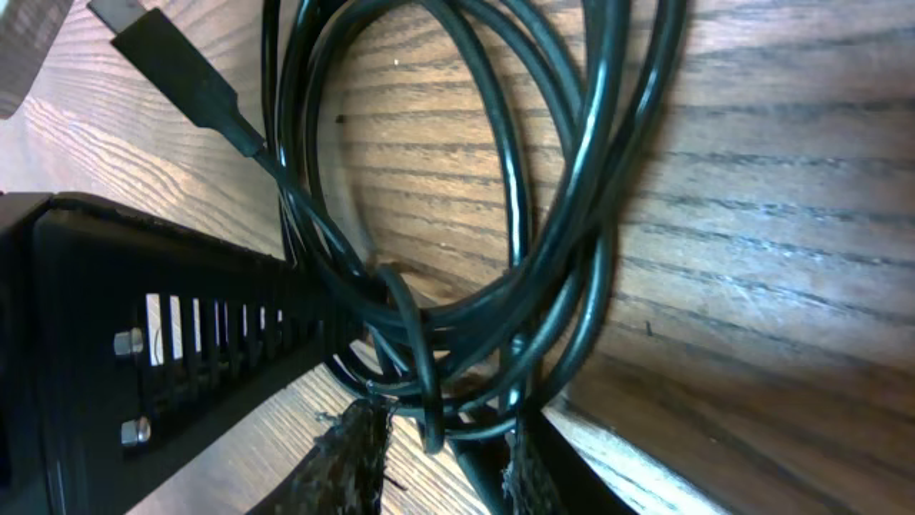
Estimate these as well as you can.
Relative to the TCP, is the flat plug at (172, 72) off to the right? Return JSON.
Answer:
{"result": false}
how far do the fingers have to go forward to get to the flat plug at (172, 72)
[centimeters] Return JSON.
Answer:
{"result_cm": 4.5}
